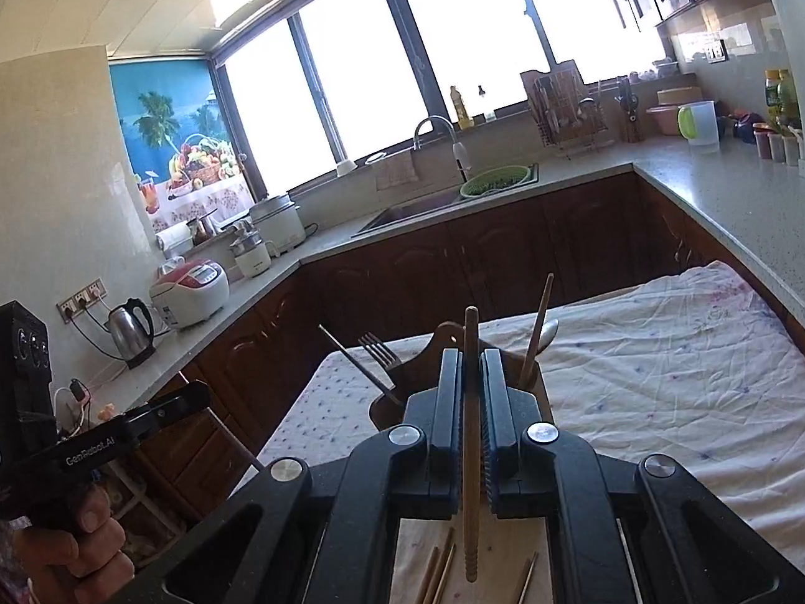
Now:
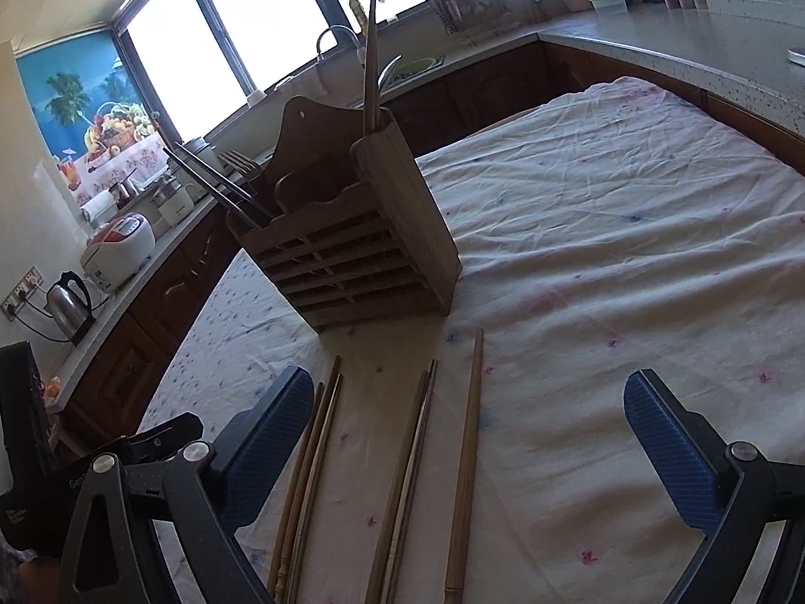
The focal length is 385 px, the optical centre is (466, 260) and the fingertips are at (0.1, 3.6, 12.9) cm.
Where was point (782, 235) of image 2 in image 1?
out of view
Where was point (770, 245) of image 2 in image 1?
[795, 497]
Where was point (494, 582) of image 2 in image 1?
out of view
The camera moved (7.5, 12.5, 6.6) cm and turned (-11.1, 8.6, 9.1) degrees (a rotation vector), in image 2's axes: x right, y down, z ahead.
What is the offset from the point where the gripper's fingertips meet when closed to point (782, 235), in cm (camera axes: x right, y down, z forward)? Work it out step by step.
In image 1: out of view, so can't triangulate
Depth ≈ 19.3 cm
Right of the camera ≈ 21.2 cm
Down from the camera ≈ -1.7 cm
Offset = (right, down, depth) - fingertips = (21.2, -1.7, 19.3) - (0.1, 3.6, 12.9) = (21.1, -5.3, 6.4) cm
Between the fingers? no
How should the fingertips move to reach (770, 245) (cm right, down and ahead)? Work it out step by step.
In image 1: (795, 497)
Lens distortion: too large to triangulate
Depth ≈ 19.4 cm
Right of the camera ≈ 20.0 cm
Down from the camera ≈ -1.0 cm
Offset = (right, down, depth) - fingertips = (20.0, -1.0, 19.4) - (0.1, 3.6, 12.9) = (19.9, -4.6, 6.5) cm
Between the fingers? no
